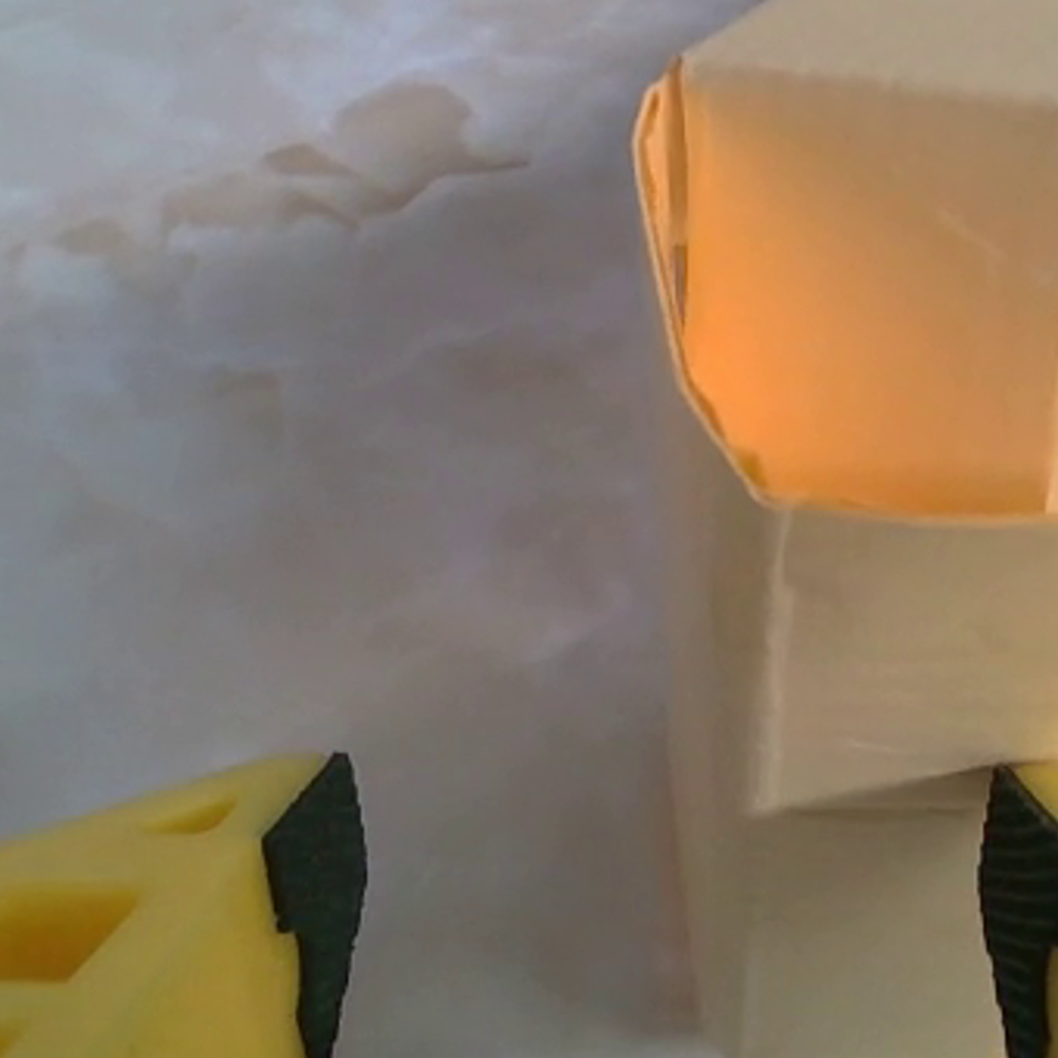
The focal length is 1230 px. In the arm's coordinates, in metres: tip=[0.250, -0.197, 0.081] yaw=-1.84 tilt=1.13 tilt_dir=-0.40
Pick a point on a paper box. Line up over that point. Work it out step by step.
Paper box: at (1012, 203)
Where the gripper would land: (674, 824)
Gap right in the image ~ 0.012 m
Gap up in the image ~ 0.031 m
Image right, in the arm's axes = (cos(yaw), sin(yaw)) = (cos(-1.84), sin(-1.84)) = (-0.266, -0.964)
Image up, in the arm's axes = (-sin(yaw), cos(yaw)) = (0.964, -0.266)
Move = gap right * image right + gap up * image up = 0.012 * (-0.266, -0.964) + 0.031 * (0.964, -0.266) = (0.027, -0.020) m
Goal = tip + move = (0.250, -0.197) + (0.027, -0.020) = (0.277, -0.217) m
Distance to move = sqrt(0.027**2 + (-0.020)**2) = 0.034 m
Lined up already (within 0.02 m)? 0.034 >= 0.02, so no
